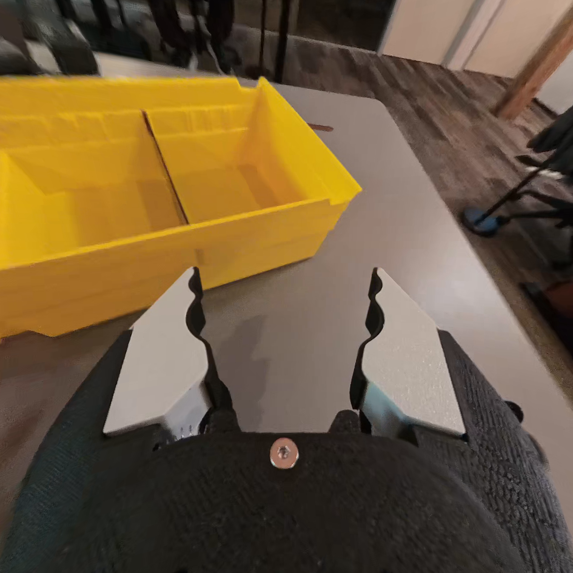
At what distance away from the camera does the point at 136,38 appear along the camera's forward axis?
1608 millimetres

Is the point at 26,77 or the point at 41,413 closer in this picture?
the point at 41,413

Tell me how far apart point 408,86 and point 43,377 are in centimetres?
367.6

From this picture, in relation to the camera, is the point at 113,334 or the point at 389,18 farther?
the point at 389,18

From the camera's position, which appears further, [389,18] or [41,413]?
[389,18]

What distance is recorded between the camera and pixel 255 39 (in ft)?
8.537

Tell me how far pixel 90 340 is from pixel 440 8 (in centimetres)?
459.2

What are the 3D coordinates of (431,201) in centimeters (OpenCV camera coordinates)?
(23.5, -13.8, 39.1)

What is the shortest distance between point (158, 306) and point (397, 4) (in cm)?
426.0

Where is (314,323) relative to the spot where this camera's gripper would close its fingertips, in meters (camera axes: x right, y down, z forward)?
(0.029, 0.051, 0.095)

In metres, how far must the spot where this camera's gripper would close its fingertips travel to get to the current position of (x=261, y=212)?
0.048

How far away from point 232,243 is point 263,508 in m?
0.170

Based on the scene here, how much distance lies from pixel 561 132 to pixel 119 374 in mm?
2035

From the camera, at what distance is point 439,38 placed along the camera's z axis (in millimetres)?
3004

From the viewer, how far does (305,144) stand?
0.252 meters

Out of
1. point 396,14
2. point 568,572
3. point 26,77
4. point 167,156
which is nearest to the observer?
point 568,572

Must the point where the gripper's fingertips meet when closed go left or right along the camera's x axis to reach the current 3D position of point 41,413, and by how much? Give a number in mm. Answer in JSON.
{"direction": "left", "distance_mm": 182}

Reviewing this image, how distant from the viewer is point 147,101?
0.252m

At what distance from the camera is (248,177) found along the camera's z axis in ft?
1.127

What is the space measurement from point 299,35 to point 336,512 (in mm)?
4261

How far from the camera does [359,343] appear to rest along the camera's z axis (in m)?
0.244

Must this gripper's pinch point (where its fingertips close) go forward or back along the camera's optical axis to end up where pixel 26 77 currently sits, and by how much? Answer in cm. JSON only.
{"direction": "forward", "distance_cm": 18.1}

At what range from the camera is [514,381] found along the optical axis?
0.808 ft

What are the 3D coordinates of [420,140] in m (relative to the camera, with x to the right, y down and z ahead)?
(1.134, -1.237, 2.032)

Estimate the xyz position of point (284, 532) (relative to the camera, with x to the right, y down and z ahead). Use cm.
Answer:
(0.0, 4.1, 4.0)

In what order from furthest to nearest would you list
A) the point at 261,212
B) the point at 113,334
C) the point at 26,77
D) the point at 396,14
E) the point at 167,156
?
the point at 396,14 > the point at 26,77 > the point at 167,156 > the point at 113,334 > the point at 261,212

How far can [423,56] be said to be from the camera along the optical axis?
3.140m
